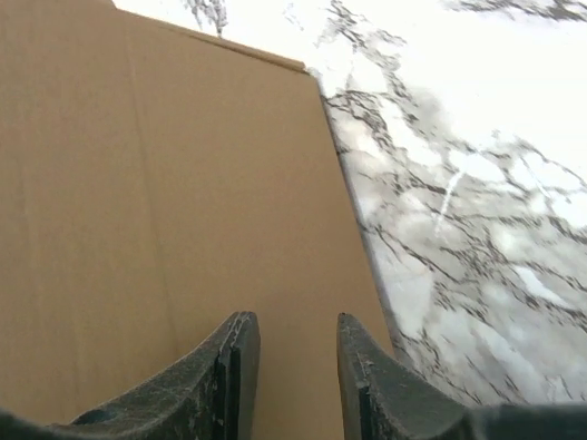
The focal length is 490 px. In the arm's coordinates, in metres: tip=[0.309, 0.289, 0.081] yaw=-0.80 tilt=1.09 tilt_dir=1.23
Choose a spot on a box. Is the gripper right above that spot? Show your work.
Box: pixel (157, 216)
Where the gripper would land: (405, 312)
Gap right in the picture ≈ -0.035 m
Gap up in the picture ≈ 0.034 m
Picture right, in the arm's axes = (cos(yaw), sin(yaw)) = (cos(-0.80), sin(-0.80)) = (0.697, -0.717)
Picture up, in the arm's axes = (-sin(yaw), cos(yaw)) = (0.717, 0.697)
Move = gap right · picture right + gap up · picture up = -0.035 · (0.697, -0.717) + 0.034 · (0.717, 0.697) = (0.000, 0.049) m
New position = tip + move = (0.309, 0.289) + (0.000, 0.049) = (0.309, 0.338) m
Distance to move = √(0.000² + 0.049²) = 0.049 m
Lined up (within 0.02 m)? 0.049 ≥ 0.02, so no
